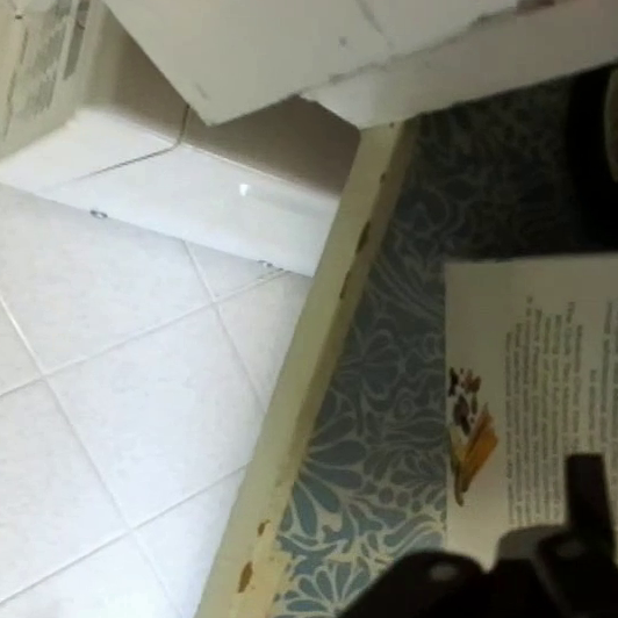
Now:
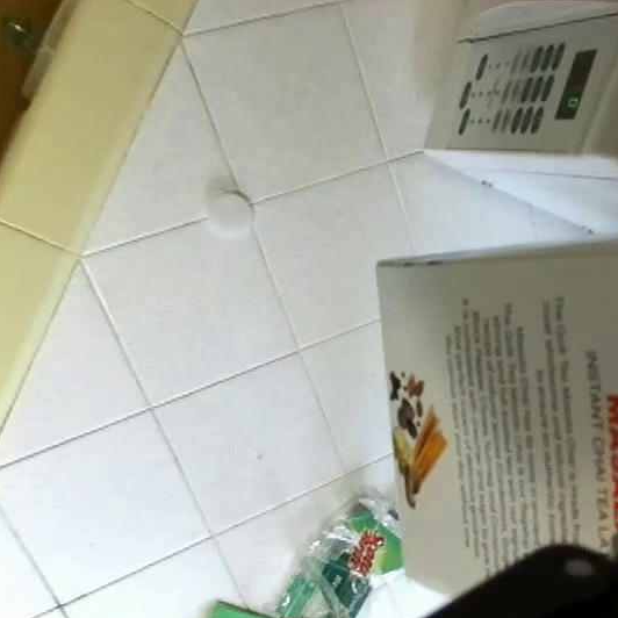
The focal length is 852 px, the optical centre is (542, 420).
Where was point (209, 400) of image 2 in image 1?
out of view
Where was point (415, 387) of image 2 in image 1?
moved
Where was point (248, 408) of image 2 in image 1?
out of view
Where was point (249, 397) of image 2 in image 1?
out of view
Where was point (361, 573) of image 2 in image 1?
out of view
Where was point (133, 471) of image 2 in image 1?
out of view
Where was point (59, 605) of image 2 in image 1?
out of view
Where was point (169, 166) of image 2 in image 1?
out of view
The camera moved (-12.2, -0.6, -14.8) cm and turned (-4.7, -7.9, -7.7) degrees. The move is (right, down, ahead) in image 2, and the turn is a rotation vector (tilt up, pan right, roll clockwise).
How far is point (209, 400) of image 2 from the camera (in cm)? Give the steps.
In image 1: out of view, so can't triangulate
Estimated depth ≈ 60.9 cm
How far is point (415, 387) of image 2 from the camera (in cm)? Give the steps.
In image 1: it moved, so can't triangulate
Estimated depth ≈ 23.8 cm
